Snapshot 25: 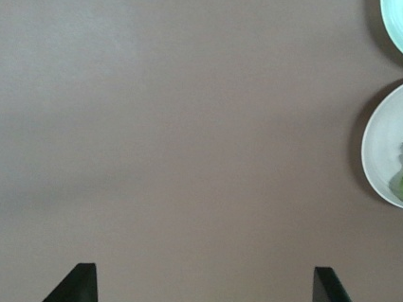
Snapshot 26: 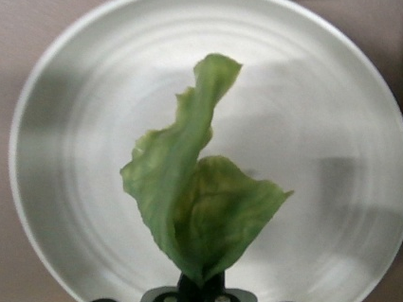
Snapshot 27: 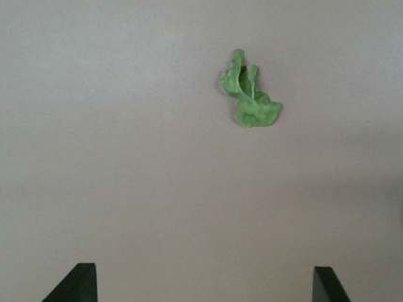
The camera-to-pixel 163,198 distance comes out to 643 mm.
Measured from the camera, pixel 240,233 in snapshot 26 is 131 mm away.
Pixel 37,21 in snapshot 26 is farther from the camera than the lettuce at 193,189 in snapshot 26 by 65 mm.
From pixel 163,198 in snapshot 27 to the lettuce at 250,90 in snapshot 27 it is 239 mm.
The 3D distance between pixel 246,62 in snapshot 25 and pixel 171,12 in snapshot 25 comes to 116 mm.
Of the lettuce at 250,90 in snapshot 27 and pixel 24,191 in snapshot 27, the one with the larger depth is pixel 24,191 in snapshot 27.
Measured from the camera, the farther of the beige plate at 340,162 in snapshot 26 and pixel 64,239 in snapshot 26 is pixel 64,239 in snapshot 26.
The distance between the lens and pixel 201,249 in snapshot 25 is 581 mm.
